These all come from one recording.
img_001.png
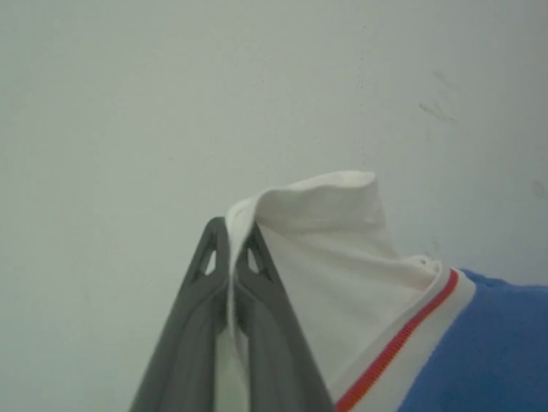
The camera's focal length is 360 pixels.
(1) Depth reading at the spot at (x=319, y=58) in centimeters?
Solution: Approximately 28.4 cm.
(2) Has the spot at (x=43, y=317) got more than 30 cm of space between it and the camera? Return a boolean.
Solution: False
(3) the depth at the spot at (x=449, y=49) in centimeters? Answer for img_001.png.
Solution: Roughly 30.1 cm.
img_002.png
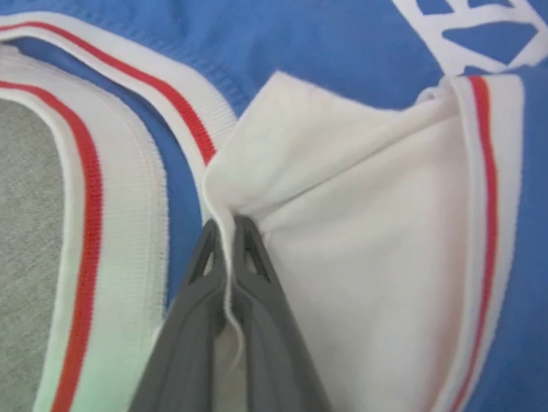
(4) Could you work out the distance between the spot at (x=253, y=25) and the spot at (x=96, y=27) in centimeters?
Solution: About 5.6 cm.
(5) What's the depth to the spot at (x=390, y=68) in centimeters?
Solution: Approximately 10.7 cm.
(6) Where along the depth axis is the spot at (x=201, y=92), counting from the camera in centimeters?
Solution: The spot at (x=201, y=92) sits about 10.8 cm away.
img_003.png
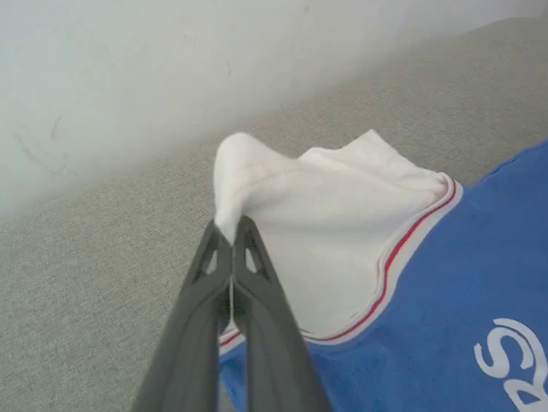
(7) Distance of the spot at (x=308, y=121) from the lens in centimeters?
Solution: It's roughly 35.9 cm from the lens.
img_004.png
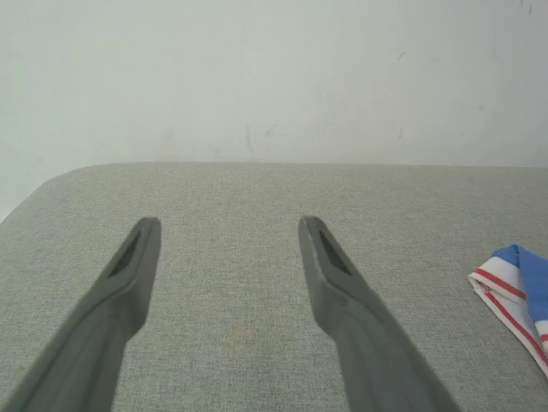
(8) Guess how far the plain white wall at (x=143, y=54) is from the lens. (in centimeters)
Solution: The depth is 54.4 cm.
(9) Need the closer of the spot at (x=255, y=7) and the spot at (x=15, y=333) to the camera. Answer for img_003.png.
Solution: The spot at (x=15, y=333) is in front.
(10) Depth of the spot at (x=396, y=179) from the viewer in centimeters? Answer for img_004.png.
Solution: Approximately 43.1 cm.
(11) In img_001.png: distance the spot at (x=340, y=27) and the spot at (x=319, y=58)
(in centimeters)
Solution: Straight line: 3.4 cm.
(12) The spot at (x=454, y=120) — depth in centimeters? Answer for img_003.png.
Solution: It's roughly 35.0 cm from the lens.
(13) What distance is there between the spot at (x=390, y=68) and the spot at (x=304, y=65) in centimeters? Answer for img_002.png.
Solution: Looks like 2.6 cm.
